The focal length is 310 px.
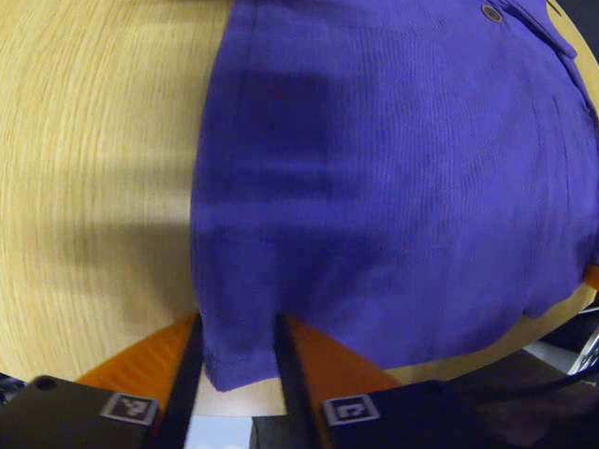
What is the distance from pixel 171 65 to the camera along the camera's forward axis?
0.384ft

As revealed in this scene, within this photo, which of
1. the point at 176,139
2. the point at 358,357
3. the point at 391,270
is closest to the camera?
the point at 358,357

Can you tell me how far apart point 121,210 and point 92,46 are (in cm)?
10.5

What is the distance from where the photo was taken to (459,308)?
16.9cm

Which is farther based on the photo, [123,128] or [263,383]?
[263,383]

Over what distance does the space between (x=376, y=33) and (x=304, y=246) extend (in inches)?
5.49

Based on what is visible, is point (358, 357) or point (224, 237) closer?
point (358, 357)

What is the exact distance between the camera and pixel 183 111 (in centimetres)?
12.3

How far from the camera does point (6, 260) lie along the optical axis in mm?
106

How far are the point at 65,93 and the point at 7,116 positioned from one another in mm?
45

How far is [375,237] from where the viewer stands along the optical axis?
0.485 feet

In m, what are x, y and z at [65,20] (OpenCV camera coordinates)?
(-0.126, -0.136, 0.092)

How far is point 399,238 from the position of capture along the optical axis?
151 mm

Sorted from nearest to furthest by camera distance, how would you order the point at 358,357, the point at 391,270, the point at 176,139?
the point at 358,357
the point at 176,139
the point at 391,270

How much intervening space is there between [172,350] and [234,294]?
0.152 ft

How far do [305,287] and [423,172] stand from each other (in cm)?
9.1

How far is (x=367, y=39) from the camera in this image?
5.22 inches

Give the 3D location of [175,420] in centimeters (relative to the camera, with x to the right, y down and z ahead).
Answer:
(-3.0, 6.3, 6.1)

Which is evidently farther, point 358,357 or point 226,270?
point 226,270

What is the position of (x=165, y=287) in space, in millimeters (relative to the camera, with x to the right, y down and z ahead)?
(-63, 36, 132)

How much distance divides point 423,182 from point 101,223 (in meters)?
0.17

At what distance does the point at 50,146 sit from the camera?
0.11m

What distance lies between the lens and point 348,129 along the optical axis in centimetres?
13.8
